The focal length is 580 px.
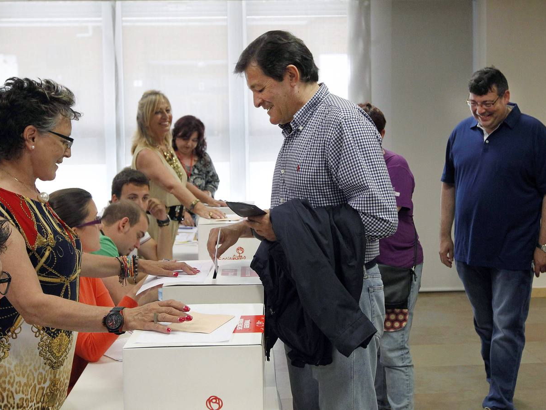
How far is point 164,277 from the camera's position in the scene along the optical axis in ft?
5.64

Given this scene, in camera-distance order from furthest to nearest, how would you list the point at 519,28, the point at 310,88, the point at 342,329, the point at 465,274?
the point at 519,28, the point at 465,274, the point at 310,88, the point at 342,329

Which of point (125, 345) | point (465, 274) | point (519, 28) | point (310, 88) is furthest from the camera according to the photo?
point (519, 28)

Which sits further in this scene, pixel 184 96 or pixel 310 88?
pixel 184 96

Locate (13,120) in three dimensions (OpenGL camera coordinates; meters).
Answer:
(-0.64, 0.21, -1.42)

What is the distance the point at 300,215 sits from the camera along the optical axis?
4.57 feet

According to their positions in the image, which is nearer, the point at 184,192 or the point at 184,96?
the point at 184,192

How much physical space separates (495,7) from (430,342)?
2.82 m

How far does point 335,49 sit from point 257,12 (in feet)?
2.65

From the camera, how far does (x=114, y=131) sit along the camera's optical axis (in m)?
5.45

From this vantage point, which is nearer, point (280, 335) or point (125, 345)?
point (125, 345)

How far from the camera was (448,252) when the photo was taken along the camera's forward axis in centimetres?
313

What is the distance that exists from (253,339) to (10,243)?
0.58m

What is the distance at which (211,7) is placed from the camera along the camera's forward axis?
5365mm

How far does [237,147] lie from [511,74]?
2.50 m

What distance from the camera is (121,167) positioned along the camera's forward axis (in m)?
5.45

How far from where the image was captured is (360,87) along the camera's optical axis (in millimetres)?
5375

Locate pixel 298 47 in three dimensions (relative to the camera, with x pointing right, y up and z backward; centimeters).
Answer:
(7, 42, -154)

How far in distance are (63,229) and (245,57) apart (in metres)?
0.67

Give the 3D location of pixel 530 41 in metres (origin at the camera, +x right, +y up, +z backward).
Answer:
(2.15, 1.36, -4.86)

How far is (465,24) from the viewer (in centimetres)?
512

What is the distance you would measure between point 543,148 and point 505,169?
7.5 inches

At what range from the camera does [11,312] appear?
1361 mm
